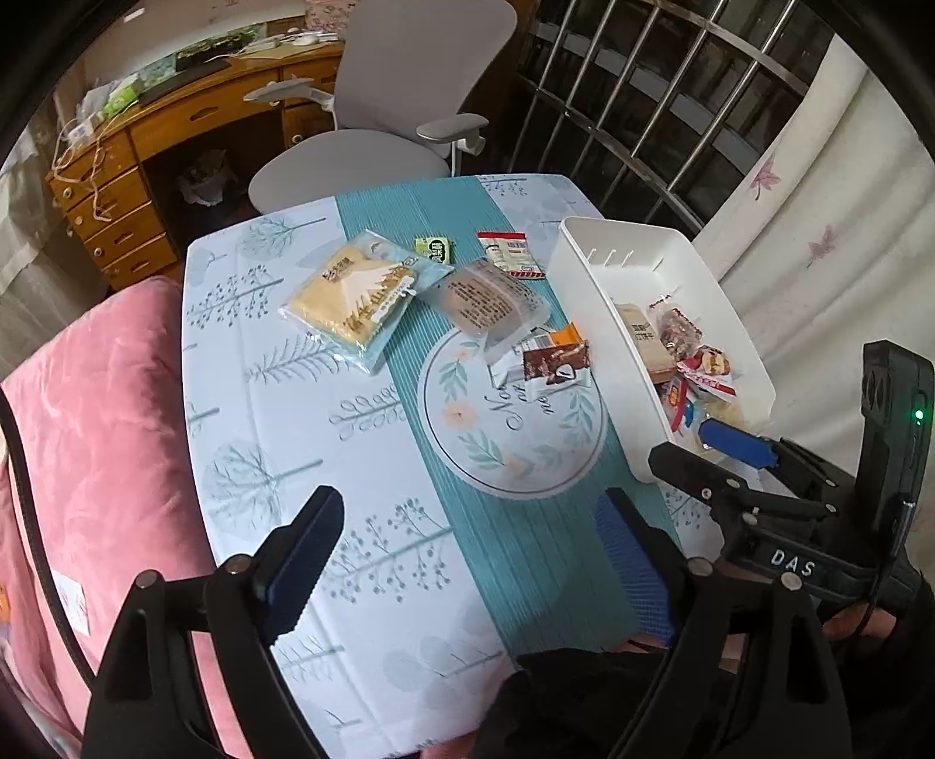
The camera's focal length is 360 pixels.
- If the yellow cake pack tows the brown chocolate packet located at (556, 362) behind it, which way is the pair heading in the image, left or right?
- Left
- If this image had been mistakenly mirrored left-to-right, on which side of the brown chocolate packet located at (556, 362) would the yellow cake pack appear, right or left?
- Right
